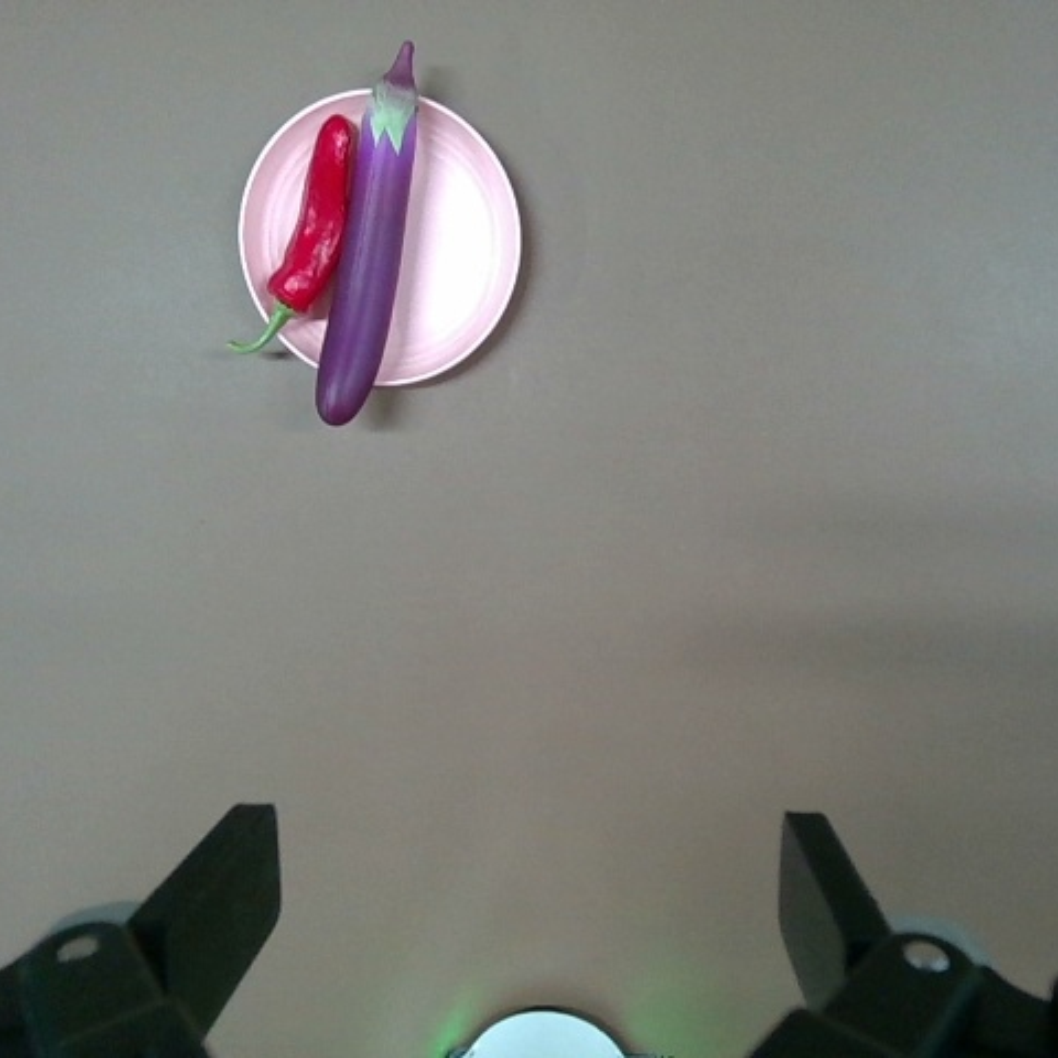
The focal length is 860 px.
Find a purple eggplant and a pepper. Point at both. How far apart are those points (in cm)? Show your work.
Purple eggplant: pixel (360, 320), depth: about 56.8 cm
Pepper: pixel (316, 247), depth: about 57.5 cm
Difference in the image plane: about 6.0 cm
Depth difference = 57.5 - 56.8 = 0.7 cm
Straight-line distance = sqrt(difference in the image plane^2 + depth difference^2) = sqrt(6.0^2 + 0.7^2) = 6.0 cm
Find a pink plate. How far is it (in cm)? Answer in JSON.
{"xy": [461, 221], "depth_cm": 60.4}
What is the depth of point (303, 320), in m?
0.614
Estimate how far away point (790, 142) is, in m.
0.593
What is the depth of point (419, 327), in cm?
61.8
